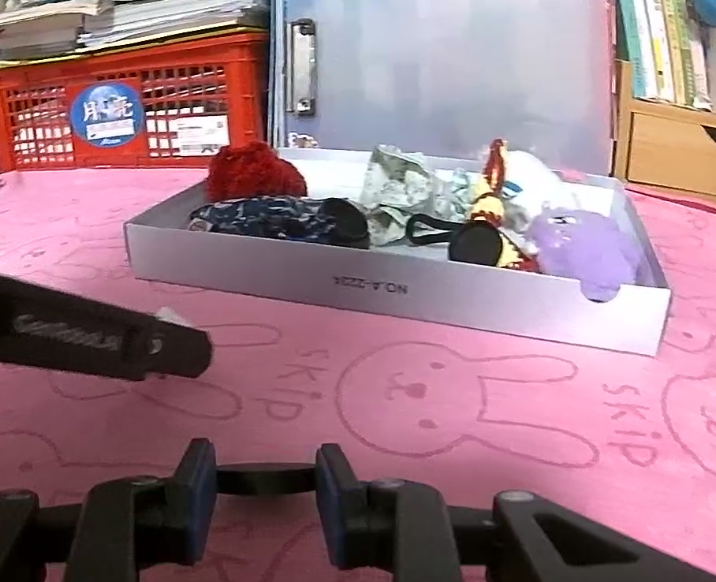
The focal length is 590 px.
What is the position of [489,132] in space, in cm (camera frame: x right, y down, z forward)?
(13.1, -15.5, 55.3)

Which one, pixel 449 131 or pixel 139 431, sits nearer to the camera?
pixel 139 431

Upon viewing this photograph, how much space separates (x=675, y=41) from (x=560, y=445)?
54.4cm

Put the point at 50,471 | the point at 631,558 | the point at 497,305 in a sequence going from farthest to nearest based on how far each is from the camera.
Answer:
the point at 497,305 > the point at 50,471 > the point at 631,558

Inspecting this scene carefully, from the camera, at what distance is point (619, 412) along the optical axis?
8.83 inches

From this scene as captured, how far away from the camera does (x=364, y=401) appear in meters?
0.23

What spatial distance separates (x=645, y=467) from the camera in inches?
7.63

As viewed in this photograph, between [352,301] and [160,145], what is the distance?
422 mm

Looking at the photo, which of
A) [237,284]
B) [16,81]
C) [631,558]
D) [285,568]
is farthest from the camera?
[16,81]

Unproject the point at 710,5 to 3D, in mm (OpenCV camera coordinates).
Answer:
(375, -291, 473)

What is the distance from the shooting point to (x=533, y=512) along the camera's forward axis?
84 millimetres

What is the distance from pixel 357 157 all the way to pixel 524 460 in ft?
1.14

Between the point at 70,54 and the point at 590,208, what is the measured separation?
56.2cm

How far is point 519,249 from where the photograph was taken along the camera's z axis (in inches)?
13.30

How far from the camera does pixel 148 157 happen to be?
625 millimetres

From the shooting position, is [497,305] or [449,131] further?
[449,131]

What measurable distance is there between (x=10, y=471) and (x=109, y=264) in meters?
0.20

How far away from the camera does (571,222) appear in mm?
322

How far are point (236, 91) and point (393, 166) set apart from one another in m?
0.26

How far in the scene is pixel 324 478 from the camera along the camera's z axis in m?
0.12

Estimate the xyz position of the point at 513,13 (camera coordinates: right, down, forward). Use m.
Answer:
(0.158, -0.266, 0.510)

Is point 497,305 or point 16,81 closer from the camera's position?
point 497,305

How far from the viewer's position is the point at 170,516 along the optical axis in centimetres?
8.9
